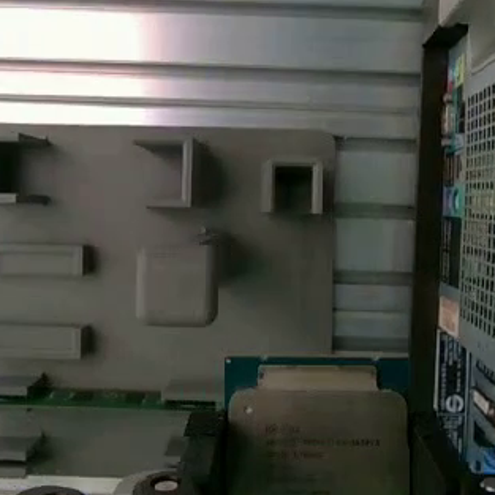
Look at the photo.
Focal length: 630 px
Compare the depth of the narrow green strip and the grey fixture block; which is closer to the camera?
the grey fixture block
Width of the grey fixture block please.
roughly 30 mm
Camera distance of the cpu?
roughly 148 mm
